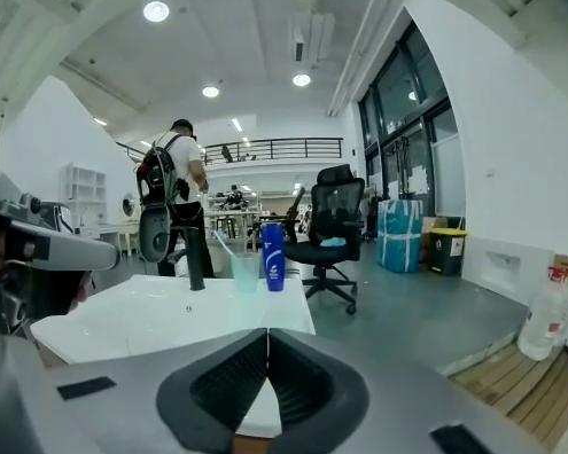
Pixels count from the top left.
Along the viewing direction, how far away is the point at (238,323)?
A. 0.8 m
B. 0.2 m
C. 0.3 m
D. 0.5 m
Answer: C
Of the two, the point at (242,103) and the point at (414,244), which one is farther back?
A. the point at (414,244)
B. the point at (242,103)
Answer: B
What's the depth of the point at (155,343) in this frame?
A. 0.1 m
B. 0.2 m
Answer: B
